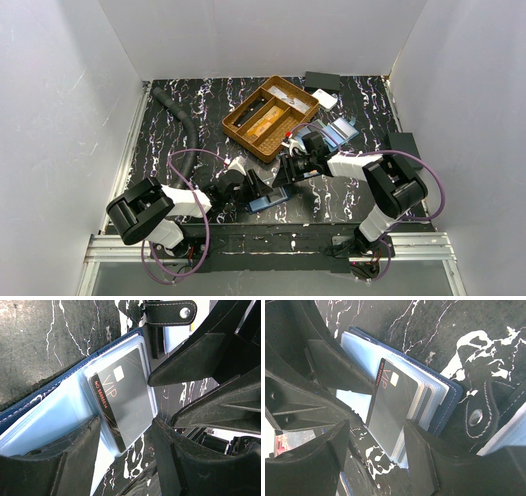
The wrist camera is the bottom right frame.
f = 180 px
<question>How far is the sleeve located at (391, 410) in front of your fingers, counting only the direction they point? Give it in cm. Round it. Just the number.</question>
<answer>2</answer>
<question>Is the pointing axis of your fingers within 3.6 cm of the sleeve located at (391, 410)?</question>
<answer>yes</answer>
